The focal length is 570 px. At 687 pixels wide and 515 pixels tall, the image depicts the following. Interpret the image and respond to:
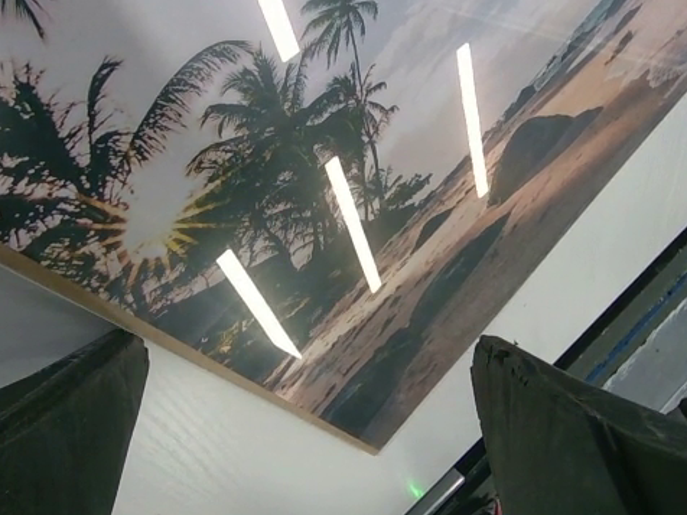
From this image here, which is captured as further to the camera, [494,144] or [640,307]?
[640,307]

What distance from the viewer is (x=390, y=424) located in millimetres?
280

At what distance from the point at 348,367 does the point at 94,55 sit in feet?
0.503

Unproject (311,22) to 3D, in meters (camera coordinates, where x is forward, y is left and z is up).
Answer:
(0.136, 0.008, 0.056)

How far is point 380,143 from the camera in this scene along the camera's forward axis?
0.173 meters

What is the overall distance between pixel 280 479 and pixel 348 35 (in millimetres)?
181

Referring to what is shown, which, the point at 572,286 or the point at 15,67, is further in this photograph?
the point at 572,286

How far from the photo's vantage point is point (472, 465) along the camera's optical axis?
41.1 cm

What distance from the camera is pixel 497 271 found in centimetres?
27.0

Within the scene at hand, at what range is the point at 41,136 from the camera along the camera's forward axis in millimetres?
107

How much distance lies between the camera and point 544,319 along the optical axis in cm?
35.0

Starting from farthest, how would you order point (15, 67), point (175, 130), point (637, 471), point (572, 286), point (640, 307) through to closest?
point (640, 307) → point (572, 286) → point (175, 130) → point (15, 67) → point (637, 471)

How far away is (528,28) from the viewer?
19.2cm

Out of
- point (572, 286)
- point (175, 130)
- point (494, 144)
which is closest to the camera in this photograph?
point (175, 130)

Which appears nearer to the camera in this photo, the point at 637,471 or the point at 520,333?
the point at 637,471

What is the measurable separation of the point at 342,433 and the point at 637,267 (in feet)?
0.921

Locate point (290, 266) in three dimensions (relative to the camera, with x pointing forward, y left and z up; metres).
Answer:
(0.174, 0.016, -0.003)

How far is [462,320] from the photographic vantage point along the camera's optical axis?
0.272 m

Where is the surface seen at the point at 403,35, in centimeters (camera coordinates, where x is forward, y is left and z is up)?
(15.8, -1.6, 6.1)

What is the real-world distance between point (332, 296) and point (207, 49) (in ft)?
0.320

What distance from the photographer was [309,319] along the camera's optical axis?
0.194 meters

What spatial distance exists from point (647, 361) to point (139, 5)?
0.635m

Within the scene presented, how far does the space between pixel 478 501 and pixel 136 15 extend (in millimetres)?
410
